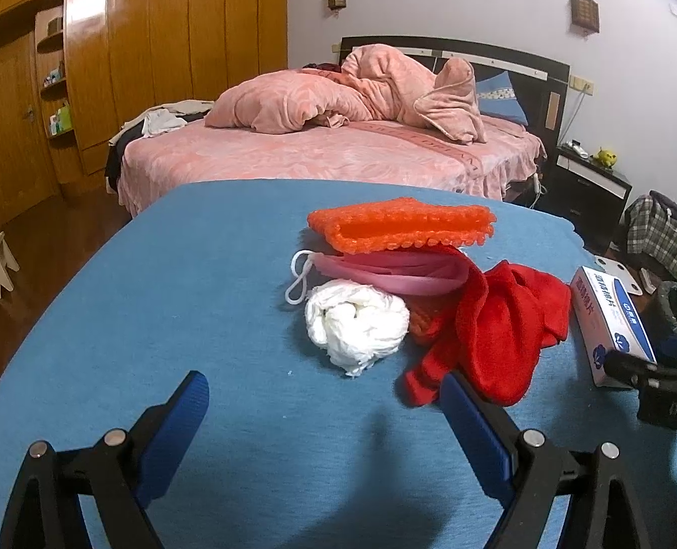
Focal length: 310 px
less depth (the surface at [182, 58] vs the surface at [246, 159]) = the surface at [246, 159]
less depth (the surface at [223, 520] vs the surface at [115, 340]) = the surface at [223, 520]
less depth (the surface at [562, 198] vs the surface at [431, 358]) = the surface at [431, 358]
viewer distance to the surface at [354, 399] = 16 centimeters
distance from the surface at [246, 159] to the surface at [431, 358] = 63 centimeters
